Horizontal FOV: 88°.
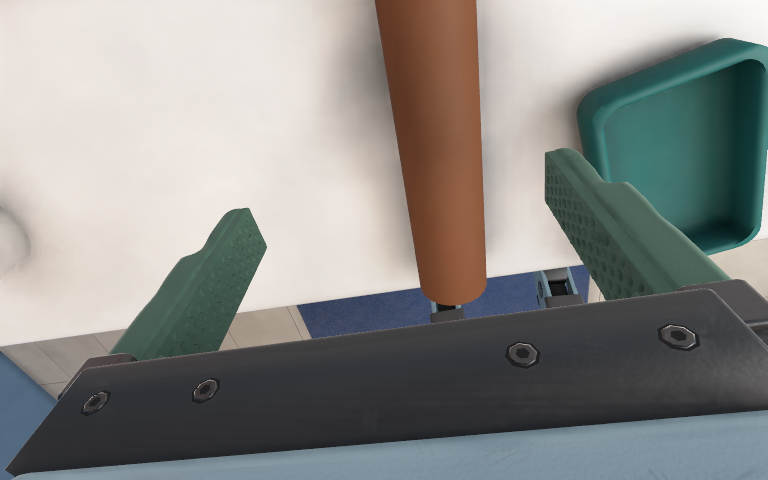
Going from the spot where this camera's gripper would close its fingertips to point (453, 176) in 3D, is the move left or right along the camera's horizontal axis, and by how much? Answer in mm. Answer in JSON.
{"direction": "right", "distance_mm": 31}

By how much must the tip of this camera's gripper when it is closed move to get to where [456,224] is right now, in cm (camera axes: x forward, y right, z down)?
(6.5, 3.6, 0.5)

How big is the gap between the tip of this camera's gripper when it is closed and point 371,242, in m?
0.13

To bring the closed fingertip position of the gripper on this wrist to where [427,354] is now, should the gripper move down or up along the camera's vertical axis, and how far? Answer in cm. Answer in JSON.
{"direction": "down", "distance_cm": 3.2}

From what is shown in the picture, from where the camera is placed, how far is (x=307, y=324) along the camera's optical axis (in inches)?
63.55

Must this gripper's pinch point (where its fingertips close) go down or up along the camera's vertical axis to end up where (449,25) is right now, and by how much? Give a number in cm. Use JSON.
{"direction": "up", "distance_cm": 7.4}

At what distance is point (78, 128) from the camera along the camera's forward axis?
239mm

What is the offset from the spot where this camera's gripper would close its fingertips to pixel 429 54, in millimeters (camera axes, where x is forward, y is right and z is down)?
(17, 16, -65)

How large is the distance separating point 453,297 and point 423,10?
0.514 feet

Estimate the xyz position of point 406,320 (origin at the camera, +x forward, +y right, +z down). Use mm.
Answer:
(1581, 89, 319)

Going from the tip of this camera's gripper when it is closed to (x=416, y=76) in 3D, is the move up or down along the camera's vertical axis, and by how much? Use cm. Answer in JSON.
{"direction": "up", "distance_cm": 5.8}

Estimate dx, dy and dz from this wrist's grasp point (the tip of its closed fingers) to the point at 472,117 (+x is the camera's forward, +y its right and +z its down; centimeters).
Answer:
(3.8, 3.9, -4.5)

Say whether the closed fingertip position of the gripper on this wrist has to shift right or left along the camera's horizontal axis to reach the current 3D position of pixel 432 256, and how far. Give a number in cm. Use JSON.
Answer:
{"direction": "right", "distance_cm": 2.5}

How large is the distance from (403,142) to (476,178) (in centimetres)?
4.3

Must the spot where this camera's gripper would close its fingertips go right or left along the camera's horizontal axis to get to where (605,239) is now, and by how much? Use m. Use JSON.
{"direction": "right", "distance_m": 0.050}

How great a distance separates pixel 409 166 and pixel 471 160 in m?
0.03

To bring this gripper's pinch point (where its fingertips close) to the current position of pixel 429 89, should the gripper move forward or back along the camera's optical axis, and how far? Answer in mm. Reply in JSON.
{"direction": "forward", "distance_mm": 25}

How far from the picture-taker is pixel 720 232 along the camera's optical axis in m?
0.24

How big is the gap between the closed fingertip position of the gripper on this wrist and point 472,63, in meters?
0.08

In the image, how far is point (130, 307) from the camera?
1.062 feet
